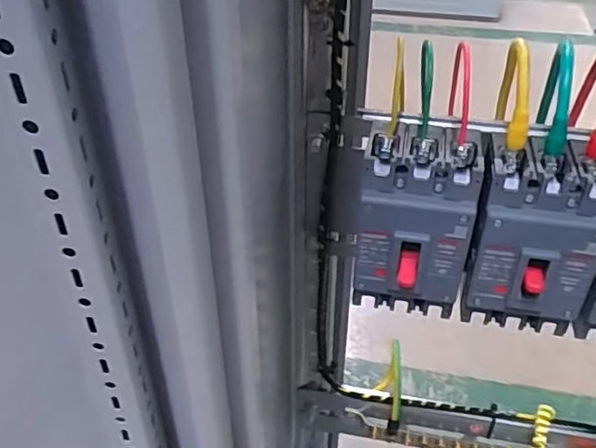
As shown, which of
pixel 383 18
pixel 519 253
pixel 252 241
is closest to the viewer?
pixel 519 253

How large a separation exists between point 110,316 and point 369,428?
17.55 inches

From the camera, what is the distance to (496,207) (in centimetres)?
37.1

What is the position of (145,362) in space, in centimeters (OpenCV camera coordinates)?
(-6.9, 6.3, 26.7)

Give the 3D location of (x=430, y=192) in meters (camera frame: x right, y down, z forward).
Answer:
(0.086, -0.020, 0.380)

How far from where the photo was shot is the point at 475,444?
59.2cm

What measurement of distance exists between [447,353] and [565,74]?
955 mm

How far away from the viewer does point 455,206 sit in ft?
1.228

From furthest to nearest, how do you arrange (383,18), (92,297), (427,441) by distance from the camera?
(383,18)
(427,441)
(92,297)

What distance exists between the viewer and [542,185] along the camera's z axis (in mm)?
363

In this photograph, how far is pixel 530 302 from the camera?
393 mm

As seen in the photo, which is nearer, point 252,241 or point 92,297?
point 92,297

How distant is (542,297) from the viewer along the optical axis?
39.2 cm

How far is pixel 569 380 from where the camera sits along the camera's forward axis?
1164mm

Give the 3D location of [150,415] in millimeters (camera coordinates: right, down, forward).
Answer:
(-71, 92, 282)

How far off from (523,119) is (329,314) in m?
0.255

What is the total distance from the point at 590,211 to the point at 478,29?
2.588 m

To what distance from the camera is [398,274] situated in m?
0.402

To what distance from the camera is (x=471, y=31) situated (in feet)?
8.726

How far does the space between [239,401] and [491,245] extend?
190 millimetres

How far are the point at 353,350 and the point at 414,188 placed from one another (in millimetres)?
894

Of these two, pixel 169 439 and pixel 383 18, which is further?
pixel 383 18

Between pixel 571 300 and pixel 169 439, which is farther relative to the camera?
pixel 571 300
